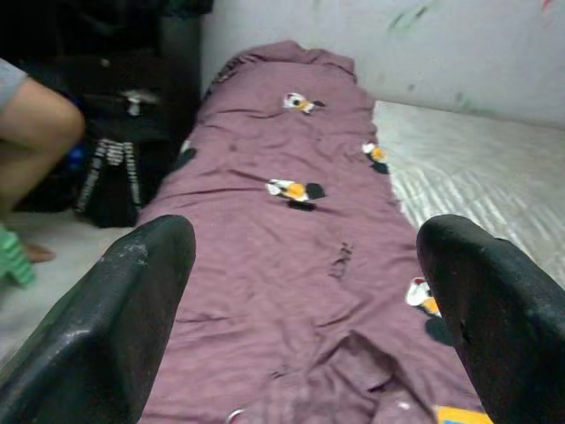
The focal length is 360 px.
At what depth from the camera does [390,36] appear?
1.234 m

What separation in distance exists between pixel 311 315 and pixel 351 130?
0.632 meters

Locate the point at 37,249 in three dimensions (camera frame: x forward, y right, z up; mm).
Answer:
(1020, -702, -105)

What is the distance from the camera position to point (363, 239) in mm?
644

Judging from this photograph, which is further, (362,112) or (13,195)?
(362,112)

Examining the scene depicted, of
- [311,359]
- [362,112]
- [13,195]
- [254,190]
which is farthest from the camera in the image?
[362,112]

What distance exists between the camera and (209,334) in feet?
1.482

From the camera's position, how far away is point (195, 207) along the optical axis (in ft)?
2.223

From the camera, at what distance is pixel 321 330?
18.59 inches

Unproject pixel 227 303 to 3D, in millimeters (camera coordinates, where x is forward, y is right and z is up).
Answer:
(498, -79, -126)

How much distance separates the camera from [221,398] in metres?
0.383

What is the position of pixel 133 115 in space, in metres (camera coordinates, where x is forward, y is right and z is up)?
(1.061, -0.446, 0.287)

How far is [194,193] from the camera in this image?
0.710 m

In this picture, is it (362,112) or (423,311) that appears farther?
(362,112)

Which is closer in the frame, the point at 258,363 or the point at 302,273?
the point at 258,363

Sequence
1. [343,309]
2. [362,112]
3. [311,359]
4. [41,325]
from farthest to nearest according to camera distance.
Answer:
[362,112] → [343,309] → [311,359] → [41,325]

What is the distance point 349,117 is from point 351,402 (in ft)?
2.772

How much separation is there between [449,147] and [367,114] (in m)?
0.262

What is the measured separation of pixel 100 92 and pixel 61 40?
0.480 ft

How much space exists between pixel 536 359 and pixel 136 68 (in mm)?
1098

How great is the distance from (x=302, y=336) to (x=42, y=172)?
2.490ft

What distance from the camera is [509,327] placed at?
0.062 metres

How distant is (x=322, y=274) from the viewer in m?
0.559
